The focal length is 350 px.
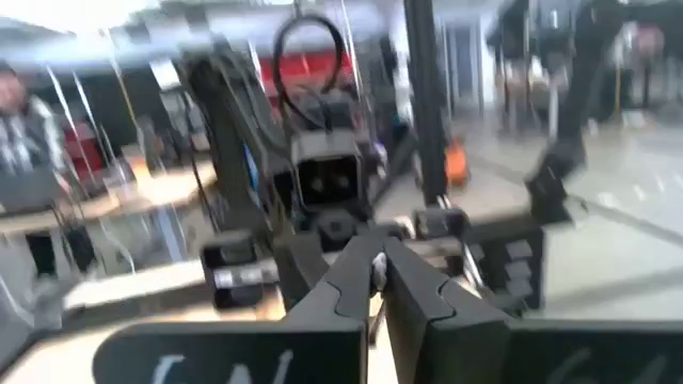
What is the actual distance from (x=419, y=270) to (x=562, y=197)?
73.0 cm

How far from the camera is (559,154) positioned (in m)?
0.647

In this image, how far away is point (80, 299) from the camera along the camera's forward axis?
2.290 feet

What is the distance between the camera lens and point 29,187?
6.444 ft

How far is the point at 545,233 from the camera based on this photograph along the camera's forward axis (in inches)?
27.30

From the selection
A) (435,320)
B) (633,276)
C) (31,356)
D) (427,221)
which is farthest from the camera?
(633,276)

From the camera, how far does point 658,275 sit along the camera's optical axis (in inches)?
70.50

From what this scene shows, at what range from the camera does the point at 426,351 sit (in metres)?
0.063

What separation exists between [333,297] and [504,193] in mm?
3303

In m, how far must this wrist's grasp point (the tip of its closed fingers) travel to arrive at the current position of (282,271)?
0.113

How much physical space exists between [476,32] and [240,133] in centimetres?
404.7

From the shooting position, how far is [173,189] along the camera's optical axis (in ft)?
6.295

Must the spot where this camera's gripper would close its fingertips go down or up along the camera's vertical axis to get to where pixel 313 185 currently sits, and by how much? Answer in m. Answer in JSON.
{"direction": "up", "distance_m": 0.026}

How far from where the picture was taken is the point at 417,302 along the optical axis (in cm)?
6.6

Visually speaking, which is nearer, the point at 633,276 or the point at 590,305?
the point at 590,305

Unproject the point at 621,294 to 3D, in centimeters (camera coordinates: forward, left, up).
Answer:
(168.9, -137.0, -49.2)

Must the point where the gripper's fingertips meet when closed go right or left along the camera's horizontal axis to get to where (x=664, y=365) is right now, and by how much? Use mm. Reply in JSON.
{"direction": "right", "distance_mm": 23}

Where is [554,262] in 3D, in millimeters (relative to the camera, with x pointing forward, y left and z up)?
(2032, -1244, -401)

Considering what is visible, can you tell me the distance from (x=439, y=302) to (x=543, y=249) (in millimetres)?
738

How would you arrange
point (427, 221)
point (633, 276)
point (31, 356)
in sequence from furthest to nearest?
point (633, 276) > point (31, 356) > point (427, 221)

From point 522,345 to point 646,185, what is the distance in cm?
375.7

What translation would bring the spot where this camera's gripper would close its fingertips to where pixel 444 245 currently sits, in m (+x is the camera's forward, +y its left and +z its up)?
(0.129, -0.059, -0.016)

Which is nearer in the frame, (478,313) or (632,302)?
(478,313)

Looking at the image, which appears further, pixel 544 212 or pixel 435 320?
pixel 544 212

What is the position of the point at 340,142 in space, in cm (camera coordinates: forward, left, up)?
(24.1, 0.2, 3.7)

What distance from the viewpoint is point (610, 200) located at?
2694 mm
